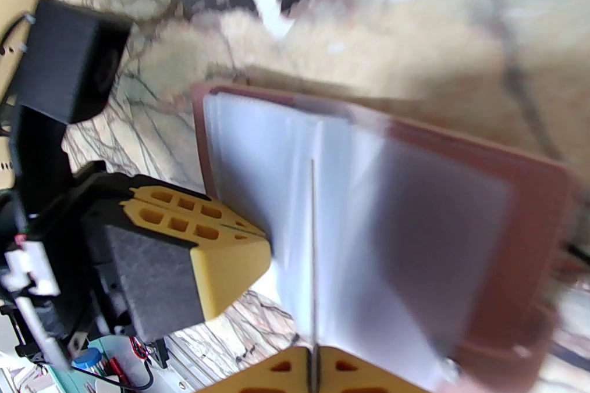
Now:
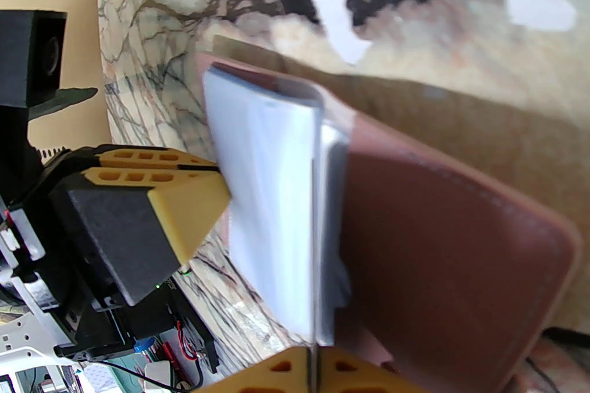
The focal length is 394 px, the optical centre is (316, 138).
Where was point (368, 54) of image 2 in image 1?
[291, 29]
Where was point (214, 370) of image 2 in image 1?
[164, 365]
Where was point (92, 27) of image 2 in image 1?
hidden
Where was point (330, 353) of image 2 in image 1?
on the gripper
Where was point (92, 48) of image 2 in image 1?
hidden
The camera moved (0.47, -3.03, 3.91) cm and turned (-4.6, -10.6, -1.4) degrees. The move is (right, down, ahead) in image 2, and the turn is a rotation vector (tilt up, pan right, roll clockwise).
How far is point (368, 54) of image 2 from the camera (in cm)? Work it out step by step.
Match in image 1: (291, 29)
Lens distortion: small
Corrected for the turn = (291, 29) rotated by (4.6, 10.6, 1.4) degrees = (368, -6)
Disparity in y = -6 - 54 = -60 px
Pixels from centre = -6 - 138 = -144 px
Depth = (focal length * move down - pixels from centre * move ahead) / disparity = (394 * (-3.03) - (-144) * 3.91) / (-60) = (-1193.82 - (-563.04)) / (-60) = -630.78 / (-60) = 10.5 cm
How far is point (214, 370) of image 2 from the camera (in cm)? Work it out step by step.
Match in image 1: (164, 365)
Lens distortion: too large to triangulate
Depth: about 33.4 cm
